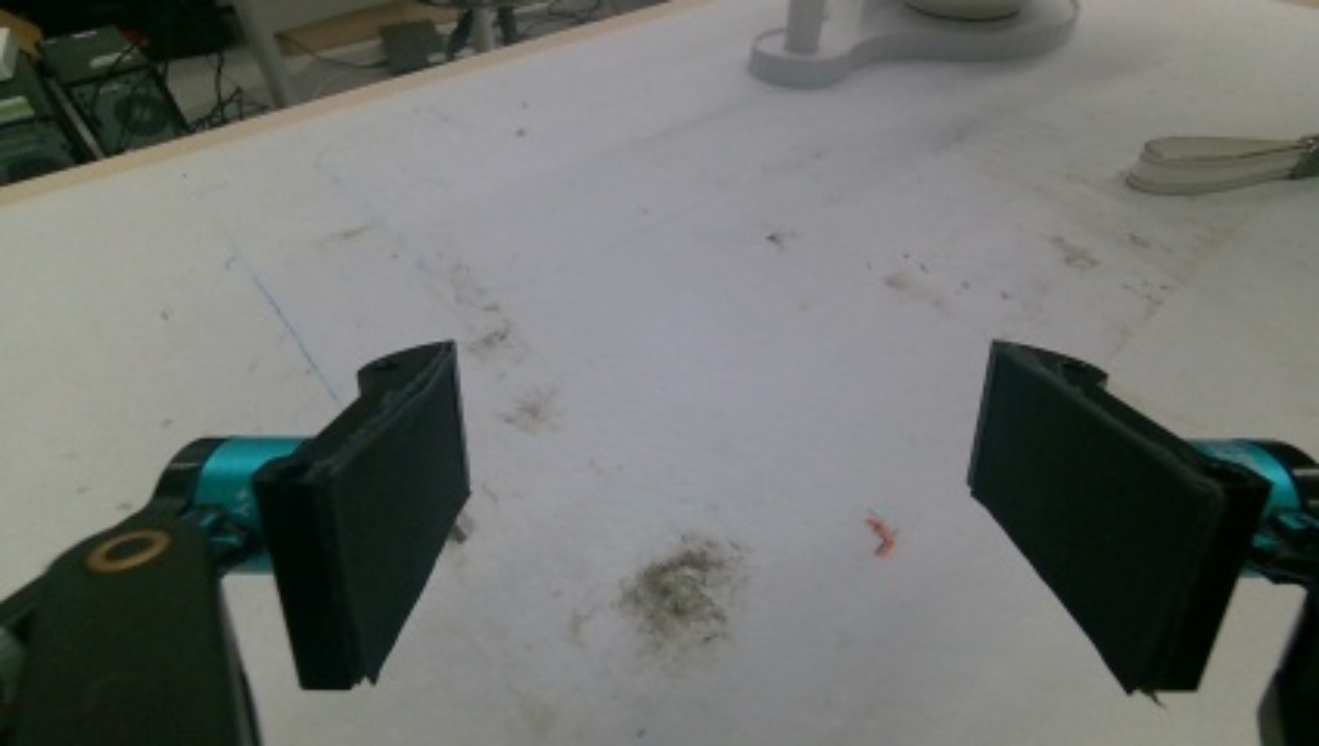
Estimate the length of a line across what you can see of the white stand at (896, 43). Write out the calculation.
Actual span ≈ 19.4 cm
Edges: (754, 43), (1059, 43)
Span in pixels = 1059 − 754 = 305 px
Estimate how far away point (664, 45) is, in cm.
44.1
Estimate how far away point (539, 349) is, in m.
0.232
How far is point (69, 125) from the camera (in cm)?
120.4
